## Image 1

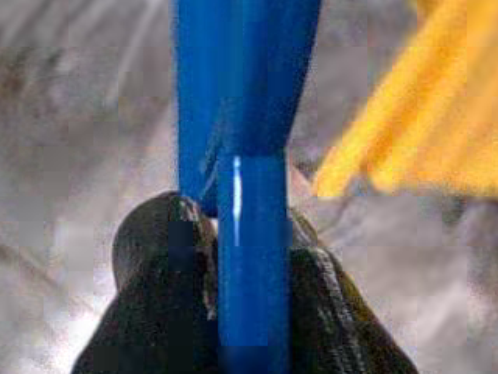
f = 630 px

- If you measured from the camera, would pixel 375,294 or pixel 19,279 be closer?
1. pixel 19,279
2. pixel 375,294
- 1
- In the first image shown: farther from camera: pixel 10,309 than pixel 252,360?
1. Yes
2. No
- 1
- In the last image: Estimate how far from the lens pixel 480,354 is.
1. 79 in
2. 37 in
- 2
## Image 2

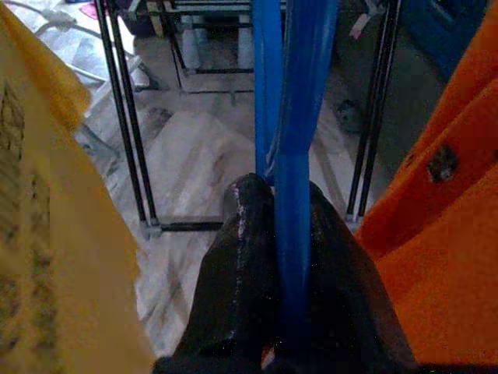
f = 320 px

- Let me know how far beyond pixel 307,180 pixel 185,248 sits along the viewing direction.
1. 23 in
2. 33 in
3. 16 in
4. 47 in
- 2
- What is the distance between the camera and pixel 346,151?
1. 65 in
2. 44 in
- 2
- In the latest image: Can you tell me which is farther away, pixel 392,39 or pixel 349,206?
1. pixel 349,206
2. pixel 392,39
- 1
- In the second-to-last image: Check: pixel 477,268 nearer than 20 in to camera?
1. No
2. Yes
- 1
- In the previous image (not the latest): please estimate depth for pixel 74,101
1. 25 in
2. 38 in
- 2
